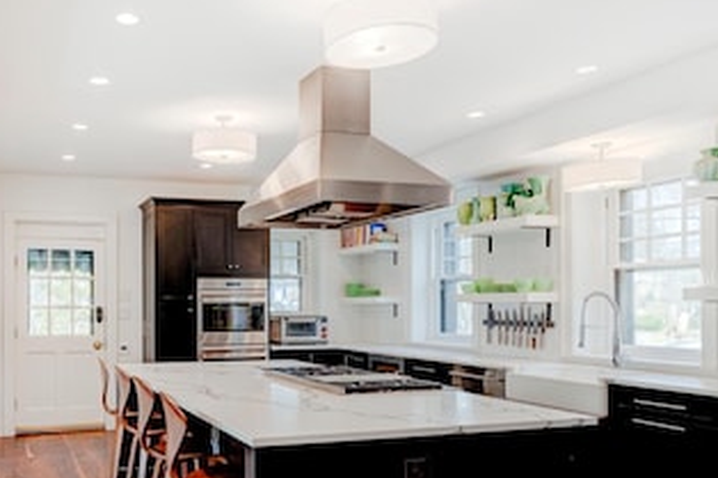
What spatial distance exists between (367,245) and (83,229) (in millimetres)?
2919

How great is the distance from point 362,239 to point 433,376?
6.86ft

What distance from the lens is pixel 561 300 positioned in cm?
545

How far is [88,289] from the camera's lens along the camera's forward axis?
22.6ft

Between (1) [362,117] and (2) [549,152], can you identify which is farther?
(2) [549,152]

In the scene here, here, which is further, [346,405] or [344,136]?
[344,136]

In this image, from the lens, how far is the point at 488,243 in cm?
622

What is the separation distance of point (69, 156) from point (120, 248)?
1287mm

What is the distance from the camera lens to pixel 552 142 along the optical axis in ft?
16.9

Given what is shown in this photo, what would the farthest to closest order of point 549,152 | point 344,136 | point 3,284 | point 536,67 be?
point 3,284 → point 549,152 → point 536,67 → point 344,136

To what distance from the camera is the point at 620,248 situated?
535 centimetres

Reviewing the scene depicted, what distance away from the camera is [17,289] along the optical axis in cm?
651

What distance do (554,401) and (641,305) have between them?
1025 millimetres

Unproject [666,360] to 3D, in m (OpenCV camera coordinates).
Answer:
(1.91, 0.80, 4.88)

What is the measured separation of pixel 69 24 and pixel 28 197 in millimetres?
3915

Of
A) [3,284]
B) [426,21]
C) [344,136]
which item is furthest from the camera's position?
[3,284]

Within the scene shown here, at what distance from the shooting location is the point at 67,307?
6.77 metres

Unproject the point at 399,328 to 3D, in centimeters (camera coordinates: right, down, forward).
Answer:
(37, 92, 721)

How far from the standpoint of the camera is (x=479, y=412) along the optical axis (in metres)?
2.79

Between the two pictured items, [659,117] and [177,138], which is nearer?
[659,117]

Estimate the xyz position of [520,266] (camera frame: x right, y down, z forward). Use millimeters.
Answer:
(1219, 244, 5881)

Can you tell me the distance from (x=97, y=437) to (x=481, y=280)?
12.6 feet

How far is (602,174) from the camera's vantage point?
4.58 meters
